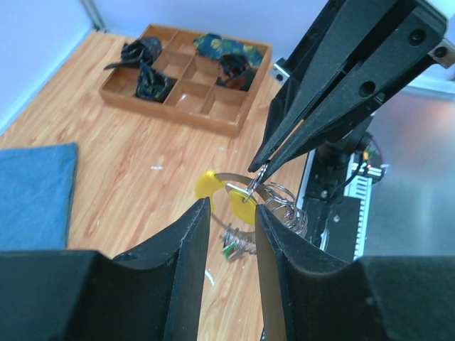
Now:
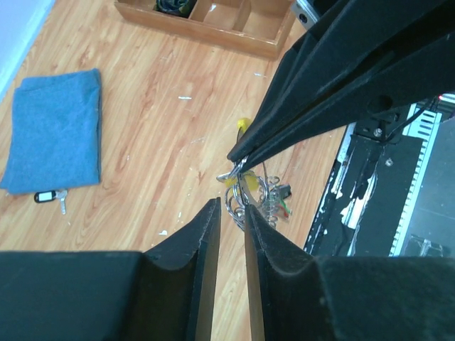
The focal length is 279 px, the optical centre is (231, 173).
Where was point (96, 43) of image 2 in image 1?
[76, 122]
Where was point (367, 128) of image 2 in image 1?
[315, 190]
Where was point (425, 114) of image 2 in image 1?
[359, 178]
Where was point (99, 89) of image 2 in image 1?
[76, 159]
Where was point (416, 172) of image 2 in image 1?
[359, 227]
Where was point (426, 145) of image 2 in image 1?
[364, 203]
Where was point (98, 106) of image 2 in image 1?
[73, 175]
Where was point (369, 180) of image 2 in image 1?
[322, 235]
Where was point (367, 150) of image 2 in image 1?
[318, 210]
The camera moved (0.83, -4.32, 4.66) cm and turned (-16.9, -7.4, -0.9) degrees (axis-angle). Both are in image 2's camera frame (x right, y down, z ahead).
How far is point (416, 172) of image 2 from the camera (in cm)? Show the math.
In image 1: (359, 227)
Lens distortion: small
Corrected for the turn = (359, 227) rotated by (16.9, 7.4, 0.9) degrees = (403, 147)
Disparity in y = 147 - 172 = -25 px
Pixels from centre = 147 - 173 = -26 px
Depth = (focal length · move down - pixels from centre · move ahead) / disparity = (279 · (-4.32) - (-26) · 4.66) / (-25) = (-1205.28 - (-121.16)) / (-25) = -1084.12 / (-25) = 43.4 cm
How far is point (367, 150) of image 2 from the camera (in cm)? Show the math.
In image 1: (318, 210)
Lens distortion: small
Corrected for the turn = (318, 210) rotated by (16.9, 7.4, 0.9) degrees = (360, 128)
Disparity in y = 128 - 150 = -22 px
Pixels from centre = 128 - 173 = -45 px
Depth = (focal length · move down - pixels from centre · move ahead) / disparity = (279 · (-4.32) - (-45) · 4.66) / (-22) = (-1205.28 - (-209.7)) / (-22) = -995.58 / (-22) = 45.3 cm
